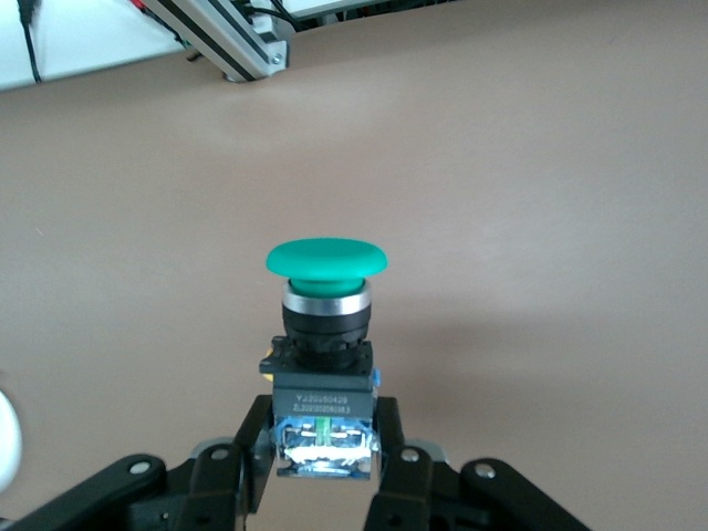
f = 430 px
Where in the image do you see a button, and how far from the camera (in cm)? 326,259, 13.2 cm
